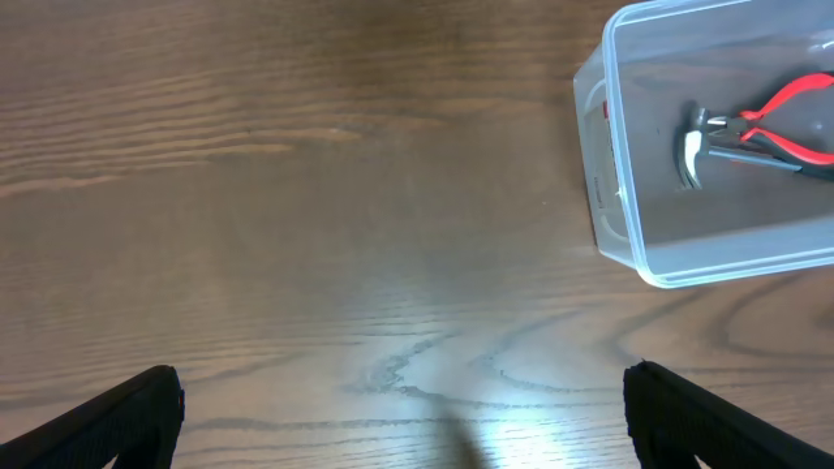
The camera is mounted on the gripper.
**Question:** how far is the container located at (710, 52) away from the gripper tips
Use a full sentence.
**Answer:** From the end effector fingertips to the container located at (710, 52) it is 41.3cm.

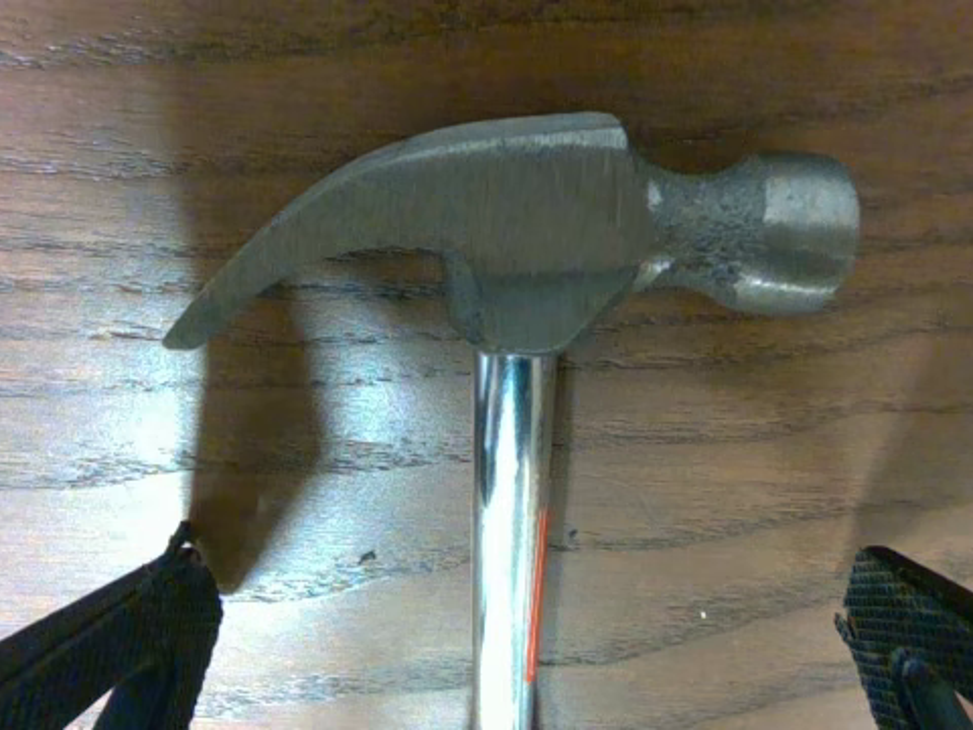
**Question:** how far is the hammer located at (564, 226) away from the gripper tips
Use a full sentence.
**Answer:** From the end effector fingertips to the hammer located at (564, 226) it is 5.8cm.

